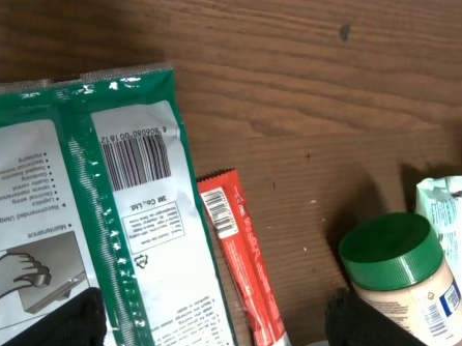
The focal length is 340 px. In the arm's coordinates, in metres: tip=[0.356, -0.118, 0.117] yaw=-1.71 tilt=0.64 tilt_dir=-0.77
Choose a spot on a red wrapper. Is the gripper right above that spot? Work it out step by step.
Red wrapper: pixel (220, 190)
Where the gripper would land: (138, 252)
Offset right in the picture ≈ 0.055 m
Offset up in the picture ≈ 0.038 m
Picture right, in the arm's axes = (cos(yaw), sin(yaw)) = (cos(-1.71), sin(-1.71)) = (-0.139, -0.990)
Picture up, in the arm's axes = (-sin(yaw), cos(yaw)) = (0.990, -0.139)
Move = offset right * picture right + offset up * picture up = 0.055 * (-0.139, -0.990) + 0.038 * (0.990, -0.139) = (0.030, -0.060) m
New position = tip + move = (0.356, -0.118) + (0.030, -0.060) = (0.386, -0.178) m
Distance to move = sqrt(0.030^2 + (-0.060)^2) = 0.067 m
Lined up (within 0.02 m)? 0.067 >= 0.02, so no
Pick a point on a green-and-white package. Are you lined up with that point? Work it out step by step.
Green-and-white package: pixel (54, 159)
Where the gripper would land: (138, 252)
Offset right in the picture ≈ -0.046 m
Offset up in the picture ≈ 0.052 m
Picture right, in the arm's axes = (cos(yaw), sin(yaw)) = (cos(-1.71), sin(-1.71)) = (-0.139, -0.990)
Picture up, in the arm's axes = (-sin(yaw), cos(yaw)) = (0.990, -0.139)
Move = offset right * picture right + offset up * picture up = -0.046 * (-0.139, -0.990) + 0.052 * (0.990, -0.139) = (0.058, 0.038) m
New position = tip + move = (0.356, -0.118) + (0.058, 0.038) = (0.414, -0.080) m
Distance to move = sqrt(0.058^2 + 0.038^2) = 0.069 m
Lined up (within 0.02 m)? 0.069 >= 0.02, so no
